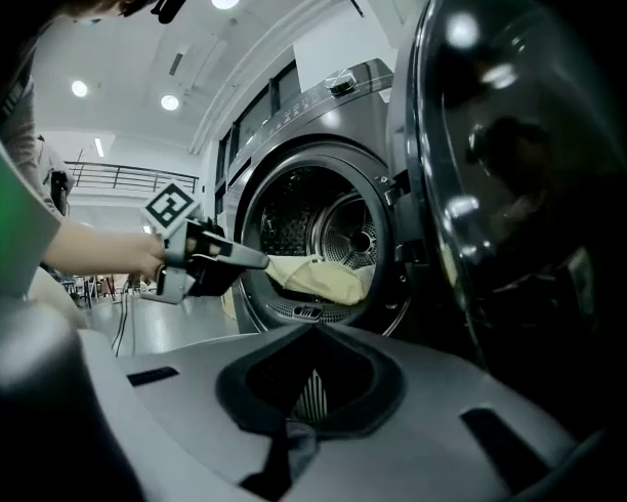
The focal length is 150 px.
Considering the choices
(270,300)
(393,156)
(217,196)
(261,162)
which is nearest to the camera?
(393,156)

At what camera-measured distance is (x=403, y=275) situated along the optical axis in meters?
0.189

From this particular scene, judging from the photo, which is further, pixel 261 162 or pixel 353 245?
pixel 353 245

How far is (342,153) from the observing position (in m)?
0.239

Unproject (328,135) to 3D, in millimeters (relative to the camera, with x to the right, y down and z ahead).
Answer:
(27, -210, 240)

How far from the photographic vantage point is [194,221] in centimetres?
16.7

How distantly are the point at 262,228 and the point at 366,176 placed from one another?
1.134 ft

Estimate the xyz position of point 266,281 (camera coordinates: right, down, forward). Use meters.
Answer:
(-0.138, 0.090, 0.442)

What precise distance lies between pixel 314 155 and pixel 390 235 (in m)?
0.213

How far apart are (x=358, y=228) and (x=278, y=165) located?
482mm

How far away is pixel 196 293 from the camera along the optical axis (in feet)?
0.652

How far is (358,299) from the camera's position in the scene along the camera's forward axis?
0.823ft

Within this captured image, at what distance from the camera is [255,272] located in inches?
17.36

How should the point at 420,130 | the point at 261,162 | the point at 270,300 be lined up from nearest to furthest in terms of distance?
the point at 420,130, the point at 261,162, the point at 270,300

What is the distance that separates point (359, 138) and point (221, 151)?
5217mm

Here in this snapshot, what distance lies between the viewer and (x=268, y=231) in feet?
1.565

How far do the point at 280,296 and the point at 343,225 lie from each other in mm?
484

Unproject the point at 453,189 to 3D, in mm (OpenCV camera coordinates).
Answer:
(76, -33, 63)

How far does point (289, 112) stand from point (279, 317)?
49.9cm

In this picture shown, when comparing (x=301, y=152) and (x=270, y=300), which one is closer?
(x=301, y=152)

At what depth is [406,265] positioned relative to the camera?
0.155m

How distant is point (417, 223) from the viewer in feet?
0.398

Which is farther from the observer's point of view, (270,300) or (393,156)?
(270,300)
